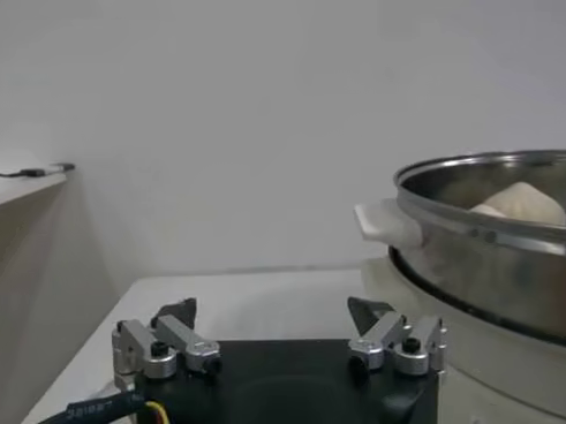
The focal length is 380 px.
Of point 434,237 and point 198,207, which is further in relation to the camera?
point 198,207

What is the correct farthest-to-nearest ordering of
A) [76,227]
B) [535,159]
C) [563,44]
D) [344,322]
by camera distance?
[76,227]
[563,44]
[344,322]
[535,159]

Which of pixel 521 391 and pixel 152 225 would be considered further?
pixel 152 225

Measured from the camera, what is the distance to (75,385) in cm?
42.9

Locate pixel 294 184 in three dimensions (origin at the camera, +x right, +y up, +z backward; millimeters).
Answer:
(18, 46, -657)

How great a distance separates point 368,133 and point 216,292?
36.2 centimetres

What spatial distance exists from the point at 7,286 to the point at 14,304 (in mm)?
42

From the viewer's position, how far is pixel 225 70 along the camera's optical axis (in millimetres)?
606

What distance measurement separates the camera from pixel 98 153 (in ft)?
2.115

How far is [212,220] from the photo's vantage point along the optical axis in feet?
2.219

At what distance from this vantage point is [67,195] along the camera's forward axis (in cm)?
66.6

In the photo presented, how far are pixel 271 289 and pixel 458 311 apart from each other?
0.386 meters

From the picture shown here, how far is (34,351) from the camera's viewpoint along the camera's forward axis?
0.761 m

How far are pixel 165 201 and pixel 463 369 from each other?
1.738 feet

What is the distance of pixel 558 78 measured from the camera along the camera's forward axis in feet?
2.003

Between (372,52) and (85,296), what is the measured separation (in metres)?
0.683

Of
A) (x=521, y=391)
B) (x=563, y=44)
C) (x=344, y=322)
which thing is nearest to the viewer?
(x=521, y=391)

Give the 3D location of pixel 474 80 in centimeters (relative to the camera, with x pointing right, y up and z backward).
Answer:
(29.2, 20.2, -61.0)

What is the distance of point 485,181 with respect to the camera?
0.441 m

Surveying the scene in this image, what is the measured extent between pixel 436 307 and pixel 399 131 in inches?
15.74

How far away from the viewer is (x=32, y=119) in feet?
2.063

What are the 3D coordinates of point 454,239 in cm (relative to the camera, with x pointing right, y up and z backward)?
(11.8, -1.9, -27.3)

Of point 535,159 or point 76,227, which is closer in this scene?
point 535,159
